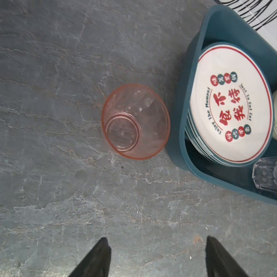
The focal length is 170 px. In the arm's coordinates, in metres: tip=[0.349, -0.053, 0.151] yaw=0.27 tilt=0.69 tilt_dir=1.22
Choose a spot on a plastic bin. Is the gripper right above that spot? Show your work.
Plastic bin: at (225, 182)
Going straight down, the gripper lands at: (109, 198)
Gap right in the picture ~ 0.140 m
Gap up in the picture ~ 0.021 m
Picture right, in the arm's axes = (cos(yaw), sin(yaw)) = (cos(0.27), sin(0.27)) = (0.964, 0.267)
Picture up, in the arm's axes = (-sin(yaw), cos(yaw)) = (-0.267, 0.964)
Move = gap right * picture right + gap up * picture up = 0.140 * (0.964, 0.267) + 0.021 * (-0.267, 0.964) = (0.129, 0.058) m
Target = tip + move = (0.349, -0.053) + (0.129, 0.058) = (0.478, 0.005) m
Length of the move = sqrt(0.129**2 + 0.058**2) = 0.141 m
Lined up (within 0.02 m)? 0.141 >= 0.02, so no
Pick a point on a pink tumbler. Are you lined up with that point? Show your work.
Pink tumbler: at (136, 122)
Going straight down, the gripper lands at: (109, 198)
Gap right in the picture ~ 0.037 m
Gap up in the picture ~ 0.102 m
Picture right, in the arm's axes = (cos(yaw), sin(yaw)) = (cos(0.27), sin(0.27)) = (0.964, 0.267)
Picture up, in the arm's axes = (-sin(yaw), cos(yaw)) = (-0.267, 0.964)
Move = gap right * picture right + gap up * picture up = 0.037 * (0.964, 0.267) + 0.102 * (-0.267, 0.964) = (0.008, 0.108) m
Target = tip + move = (0.349, -0.053) + (0.008, 0.108) = (0.357, 0.055) m
Length of the move = sqrt(0.008**2 + 0.108**2) = 0.108 m
Lined up (within 0.02 m)? 0.108 >= 0.02, so no
